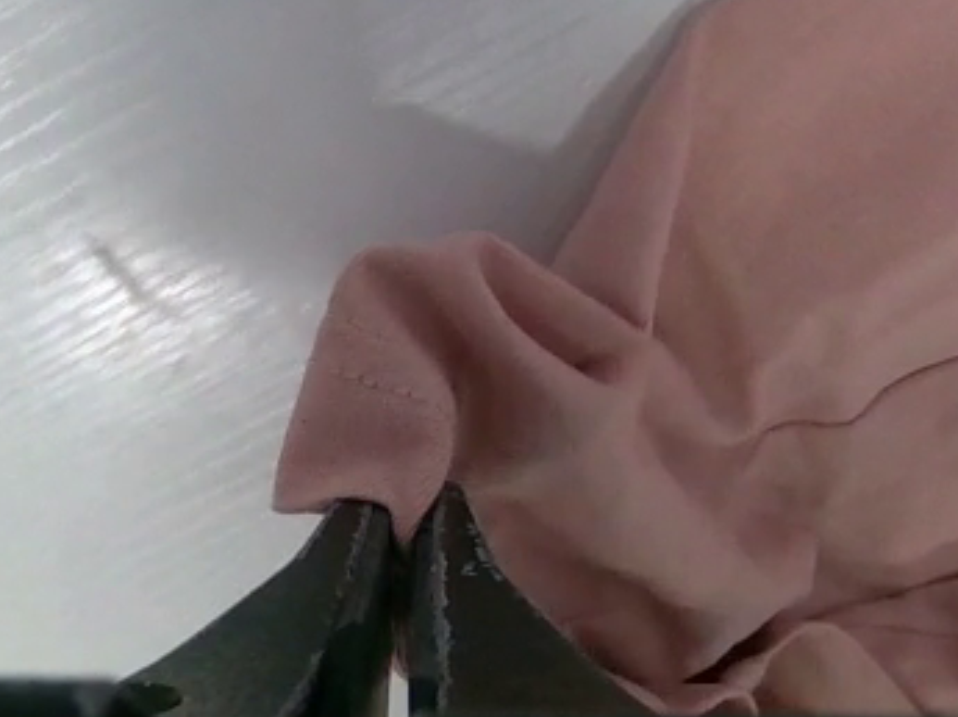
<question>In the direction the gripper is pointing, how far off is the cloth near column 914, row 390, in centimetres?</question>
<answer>about 4.6 cm</answer>
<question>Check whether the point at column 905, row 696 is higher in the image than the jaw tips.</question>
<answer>no</answer>
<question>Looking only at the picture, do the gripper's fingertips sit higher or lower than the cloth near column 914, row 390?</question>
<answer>lower</answer>
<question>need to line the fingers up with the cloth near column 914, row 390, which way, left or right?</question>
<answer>right</answer>
